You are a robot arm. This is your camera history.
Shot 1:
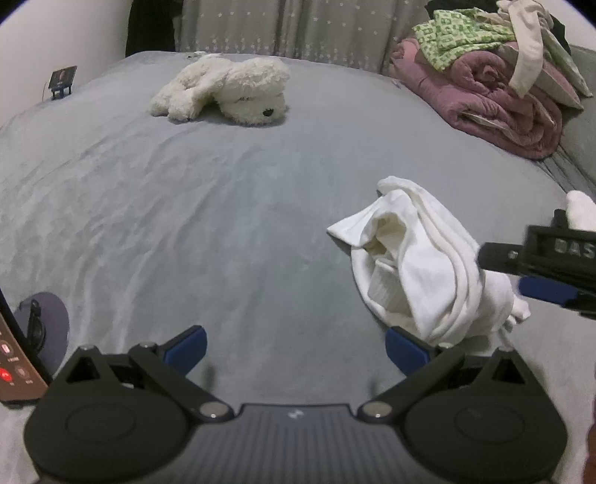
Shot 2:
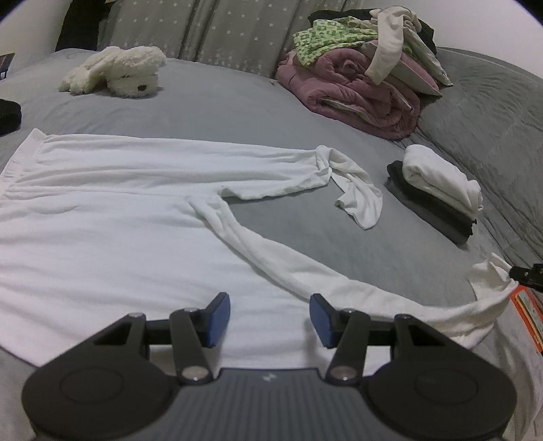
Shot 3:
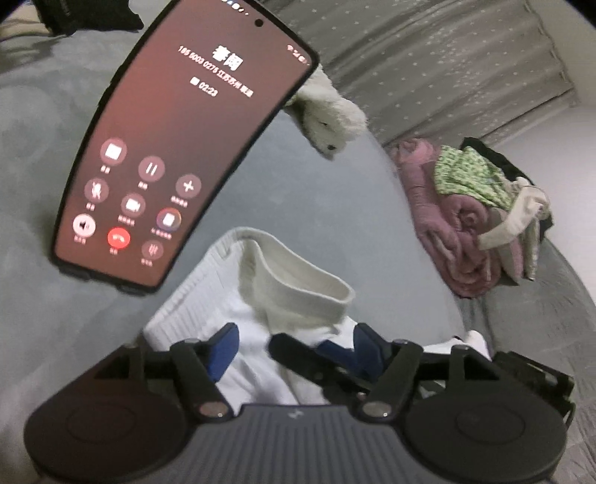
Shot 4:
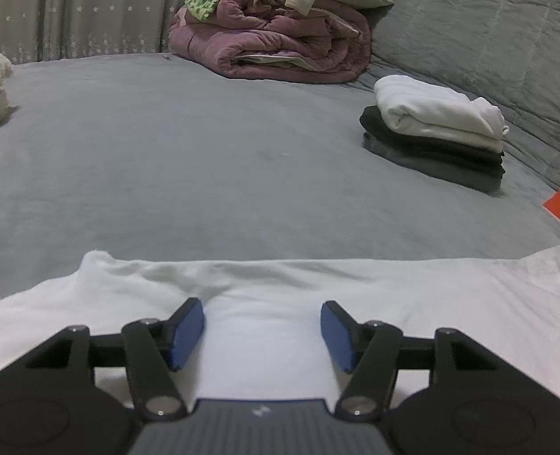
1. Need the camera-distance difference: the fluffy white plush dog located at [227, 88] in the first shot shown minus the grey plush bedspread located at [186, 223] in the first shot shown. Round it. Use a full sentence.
The fluffy white plush dog located at [227, 88] in the first shot shown is farther from the camera than the grey plush bedspread located at [186, 223] in the first shot shown by 13 centimetres.
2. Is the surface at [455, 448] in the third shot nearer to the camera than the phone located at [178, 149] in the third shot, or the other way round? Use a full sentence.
Of the phone located at [178, 149] in the third shot and the surface at [455, 448] in the third shot, the camera is closer to the surface at [455, 448] in the third shot.
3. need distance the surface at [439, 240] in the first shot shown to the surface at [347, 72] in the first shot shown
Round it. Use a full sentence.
The direct distance between the surface at [439, 240] in the first shot shown and the surface at [347, 72] in the first shot shown works out to 109 centimetres.
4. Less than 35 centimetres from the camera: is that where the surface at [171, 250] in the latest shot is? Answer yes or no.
yes
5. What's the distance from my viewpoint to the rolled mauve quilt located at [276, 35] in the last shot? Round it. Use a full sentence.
Along the camera's viewing axis, the rolled mauve quilt located at [276, 35] in the last shot is 78 centimetres out.
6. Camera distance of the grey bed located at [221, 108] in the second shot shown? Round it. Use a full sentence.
The picture puts the grey bed located at [221, 108] in the second shot shown at a depth of 48 centimetres.
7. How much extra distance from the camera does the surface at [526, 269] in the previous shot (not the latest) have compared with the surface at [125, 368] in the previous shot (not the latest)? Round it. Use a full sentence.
Relative to the surface at [125, 368] in the previous shot (not the latest), the surface at [526, 269] in the previous shot (not the latest) is further back by 89 centimetres.
